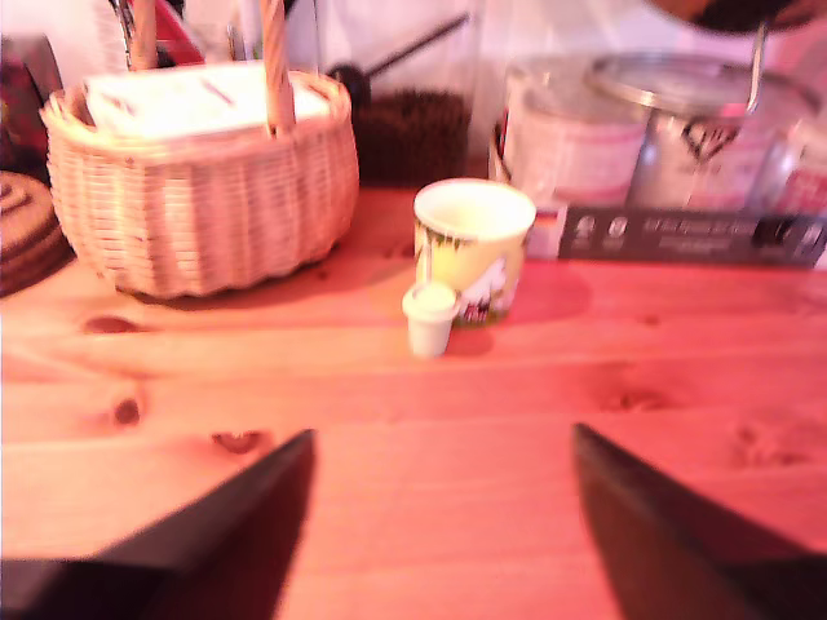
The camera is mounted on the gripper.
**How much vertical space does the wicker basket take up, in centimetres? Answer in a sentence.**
I'd say 12.6 centimeters.

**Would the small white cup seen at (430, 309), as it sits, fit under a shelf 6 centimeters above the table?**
yes

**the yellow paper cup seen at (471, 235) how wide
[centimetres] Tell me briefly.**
Close to 7.2 centimeters.

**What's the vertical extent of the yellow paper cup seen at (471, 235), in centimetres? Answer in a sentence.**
It's 7.8 centimeters tall.

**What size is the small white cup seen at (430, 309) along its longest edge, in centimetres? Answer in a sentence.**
I make the small white cup seen at (430, 309) about 4.9 centimeters.

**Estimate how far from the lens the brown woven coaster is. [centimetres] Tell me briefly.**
44.3 centimeters or so.

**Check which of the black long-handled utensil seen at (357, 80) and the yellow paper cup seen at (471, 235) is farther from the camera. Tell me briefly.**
The black long-handled utensil, by depth.

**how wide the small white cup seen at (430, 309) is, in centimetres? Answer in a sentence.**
It measures about 3.0 centimeters.

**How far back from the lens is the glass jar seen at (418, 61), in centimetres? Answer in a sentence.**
The glass jar seen at (418, 61) sits about 61.2 centimeters away.

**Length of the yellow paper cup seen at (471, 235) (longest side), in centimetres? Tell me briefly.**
Best guess, 10.6 centimeters.

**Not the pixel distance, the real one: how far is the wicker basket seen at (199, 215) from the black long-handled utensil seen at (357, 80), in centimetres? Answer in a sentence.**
It comes to 25.7 centimeters.

